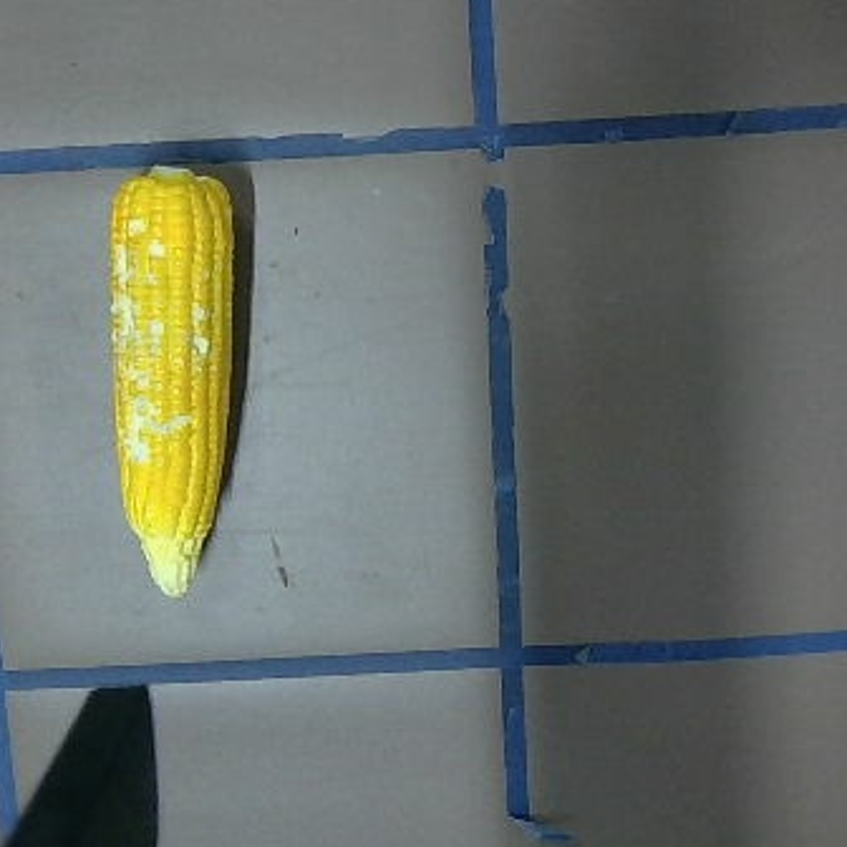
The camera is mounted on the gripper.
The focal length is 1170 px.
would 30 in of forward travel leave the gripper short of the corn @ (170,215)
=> No.
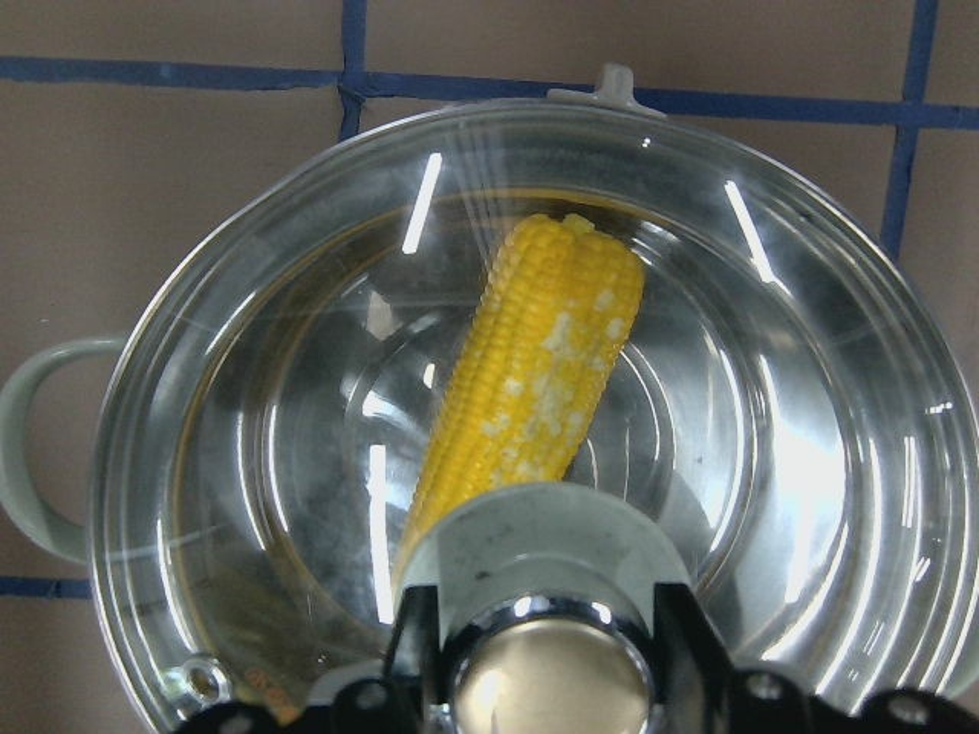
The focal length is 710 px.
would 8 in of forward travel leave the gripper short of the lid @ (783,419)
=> No.
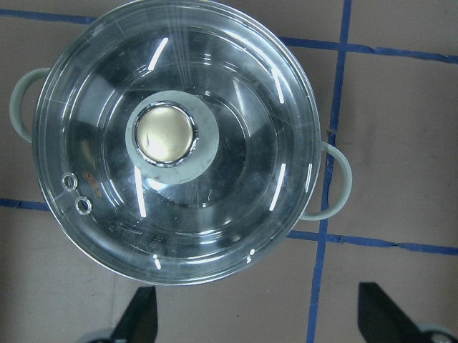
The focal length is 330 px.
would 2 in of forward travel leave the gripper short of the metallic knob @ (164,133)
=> Yes.
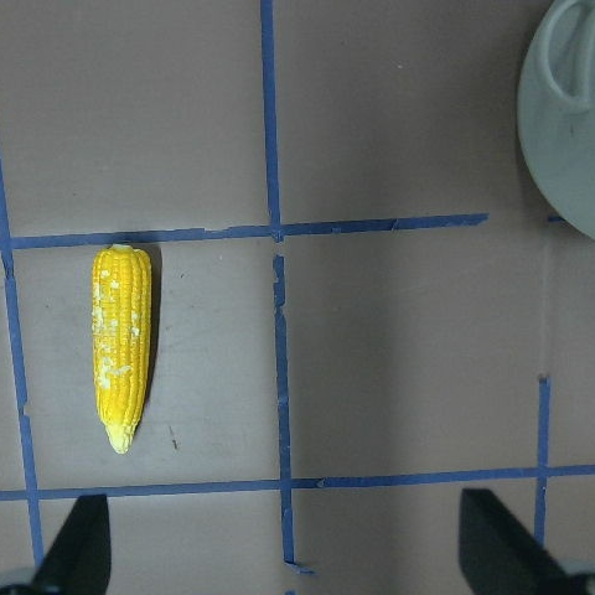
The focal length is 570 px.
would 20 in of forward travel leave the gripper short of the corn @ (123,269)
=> No.
